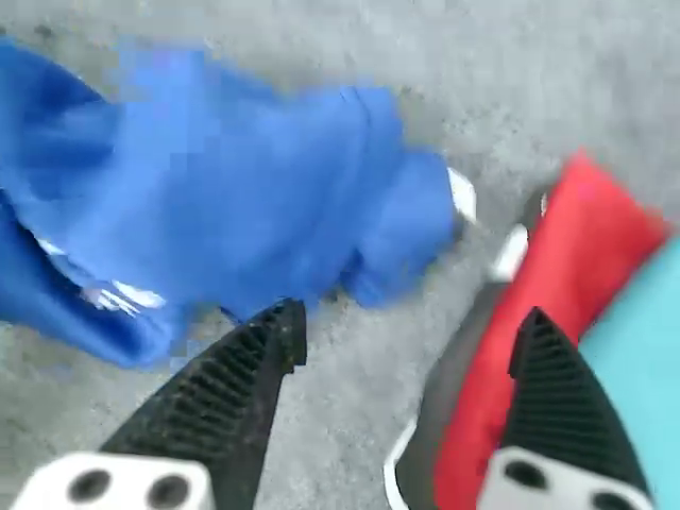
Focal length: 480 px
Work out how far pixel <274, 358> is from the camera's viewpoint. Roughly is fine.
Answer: 11 centimeters
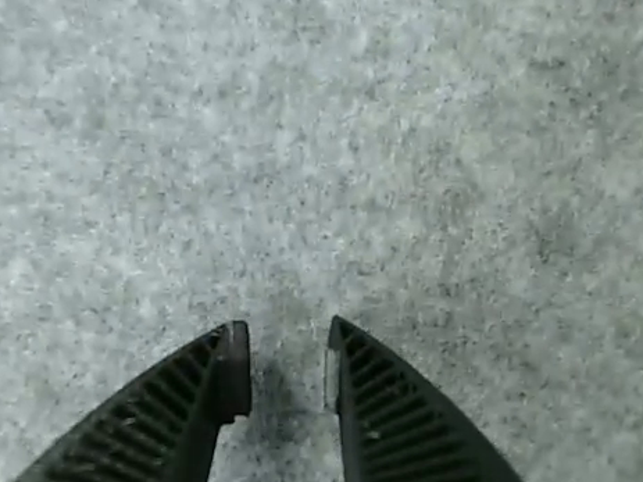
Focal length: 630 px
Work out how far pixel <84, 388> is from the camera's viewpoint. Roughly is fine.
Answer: 14 centimeters
